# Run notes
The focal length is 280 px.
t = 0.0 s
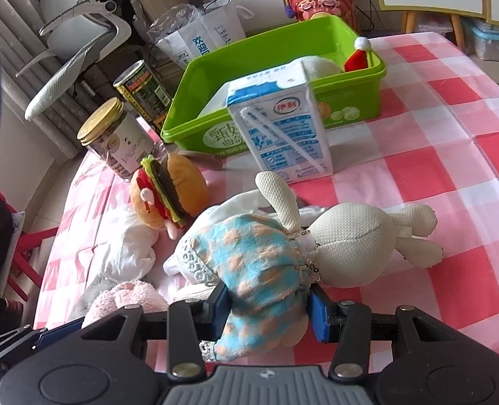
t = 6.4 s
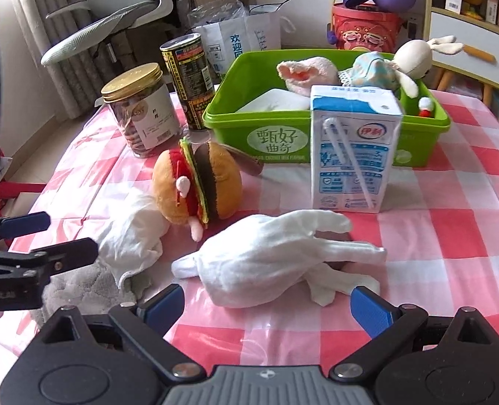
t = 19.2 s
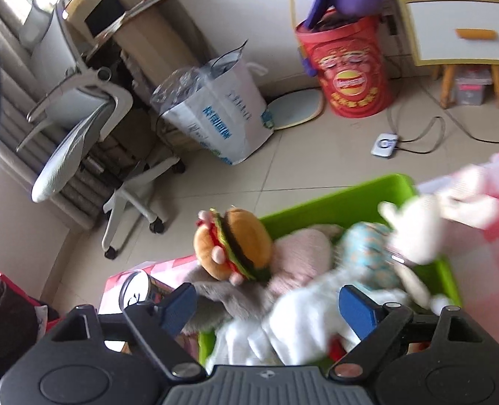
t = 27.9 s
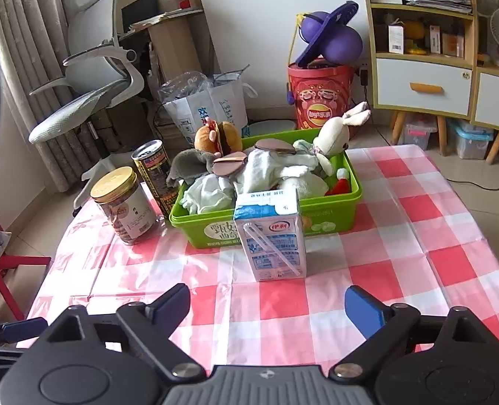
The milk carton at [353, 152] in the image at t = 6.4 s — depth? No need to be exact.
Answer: 8in
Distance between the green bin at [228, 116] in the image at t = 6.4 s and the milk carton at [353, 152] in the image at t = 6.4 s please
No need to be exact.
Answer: 5in
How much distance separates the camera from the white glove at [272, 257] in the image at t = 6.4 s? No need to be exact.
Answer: 6in
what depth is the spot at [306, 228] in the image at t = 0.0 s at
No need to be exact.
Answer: 6in
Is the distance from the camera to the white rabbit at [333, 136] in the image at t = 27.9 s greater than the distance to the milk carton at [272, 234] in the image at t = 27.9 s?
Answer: yes
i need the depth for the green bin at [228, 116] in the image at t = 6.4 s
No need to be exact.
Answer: 10in
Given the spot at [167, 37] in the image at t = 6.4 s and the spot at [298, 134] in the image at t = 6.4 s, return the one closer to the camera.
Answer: the spot at [298, 134] in the image at t = 6.4 s
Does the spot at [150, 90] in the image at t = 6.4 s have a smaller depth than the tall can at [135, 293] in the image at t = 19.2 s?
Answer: no
